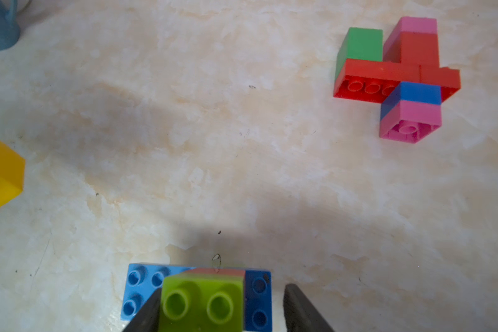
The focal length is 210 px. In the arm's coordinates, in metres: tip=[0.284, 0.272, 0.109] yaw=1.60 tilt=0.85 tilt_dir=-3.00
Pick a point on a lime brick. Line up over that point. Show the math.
Lime brick: at (200, 323)
Going straight down, the gripper lands at: (227, 298)
Offset right in the image ≈ -0.006 m
Offset up in the image ≈ -0.005 m
Image right, in the arm's axes = (cos(yaw), sin(yaw)) = (cos(1.60), sin(1.60)) = (-0.029, 1.000)
Image up, in the arm's axes = (-sin(yaw), cos(yaw)) = (-1.000, -0.029)
Move = offset right × image right + offset up × image up = -0.006 × (-0.029, 1.000) + (-0.005) × (-1.000, -0.029) = (0.005, -0.006) m
Goal = tip + move = (0.284, 0.272) + (0.005, -0.006) = (0.289, 0.266) m
Length of the move = √(0.005² + (-0.006)²) = 0.008 m
Lined up before moving (within 0.02 m)? 0.008 < 0.02, so yes
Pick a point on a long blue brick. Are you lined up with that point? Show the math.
Long blue brick: at (142, 290)
Going straight down, the gripper lands at: (227, 298)
Offset right in the image ≈ -0.054 m
Offset up in the image ≈ 0.001 m
Image right, in the arm's axes = (cos(yaw), sin(yaw)) = (cos(1.60), sin(1.60)) = (-0.029, 1.000)
Image up, in the arm's axes = (-sin(yaw), cos(yaw)) = (-1.000, -0.029)
Move = offset right × image right + offset up × image up = -0.054 × (-0.029, 1.000) + 0.001 × (-1.000, -0.029) = (0.001, -0.054) m
Goal = tip + move = (0.284, 0.272) + (0.001, -0.054) = (0.285, 0.218) m
Length of the move = √(0.001² + (-0.054)²) = 0.054 m
Lined up (within 0.02 m)? 0.054 ≥ 0.02, so no
